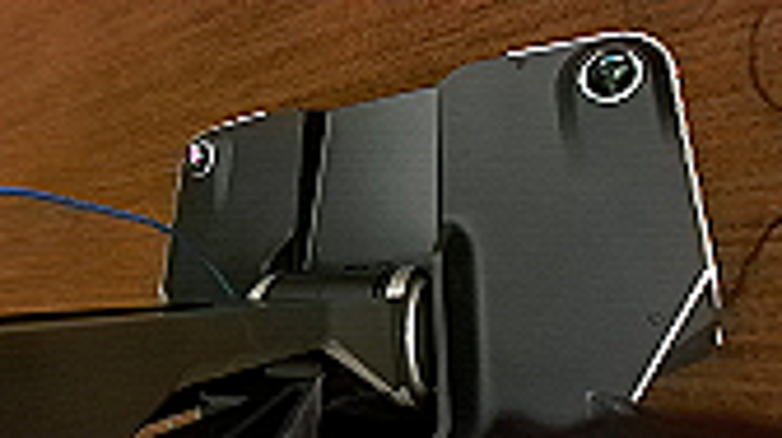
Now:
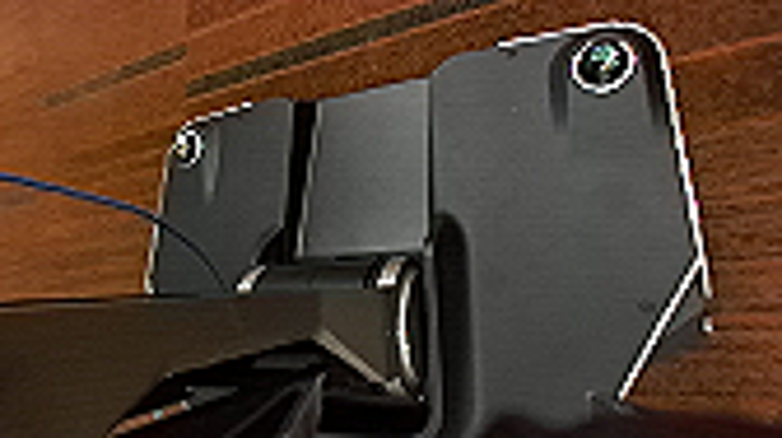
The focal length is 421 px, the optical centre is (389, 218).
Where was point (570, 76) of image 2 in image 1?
[578, 86]
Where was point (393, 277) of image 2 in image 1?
[402, 286]
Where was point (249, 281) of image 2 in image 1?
[257, 291]
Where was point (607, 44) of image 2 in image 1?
[616, 53]
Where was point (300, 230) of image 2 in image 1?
[309, 240]
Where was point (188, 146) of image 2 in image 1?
[201, 156]
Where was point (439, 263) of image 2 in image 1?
[448, 272]
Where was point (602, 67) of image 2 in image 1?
[610, 77]
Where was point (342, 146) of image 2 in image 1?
[351, 155]
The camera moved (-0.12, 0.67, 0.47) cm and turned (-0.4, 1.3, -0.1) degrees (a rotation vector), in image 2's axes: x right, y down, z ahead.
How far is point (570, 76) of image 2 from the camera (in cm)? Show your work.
Same point in image 1: (578, 86)
Lens distortion: small
Without the rotation = (578, 86) rotated by (0.4, -1.3, 0.1) degrees = (567, 84)
Parallax in y = 84 - 76 = 8 px, too small to triangulate
Depth ≈ 42.8 cm
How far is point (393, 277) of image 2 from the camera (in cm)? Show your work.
Same point in image 1: (402, 286)
Lens distortion: small
Without the rotation = (402, 286) rotated by (0.4, -1.3, 0.1) degrees = (392, 283)
Parallax in y = 283 - 277 = 6 px, too small to triangulate
Depth ≈ 35.5 cm
